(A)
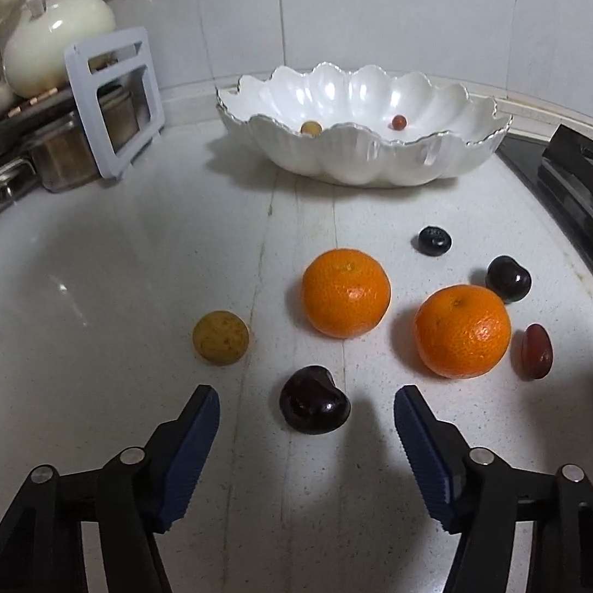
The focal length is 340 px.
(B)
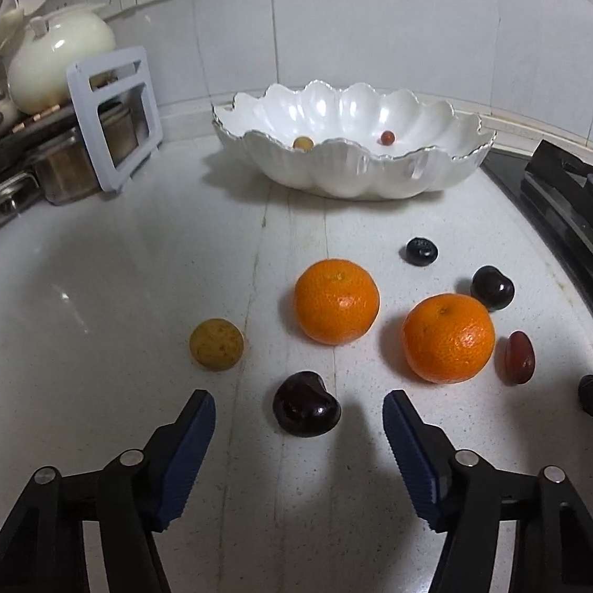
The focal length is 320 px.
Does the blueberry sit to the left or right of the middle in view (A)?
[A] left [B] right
B
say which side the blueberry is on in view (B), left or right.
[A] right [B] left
A
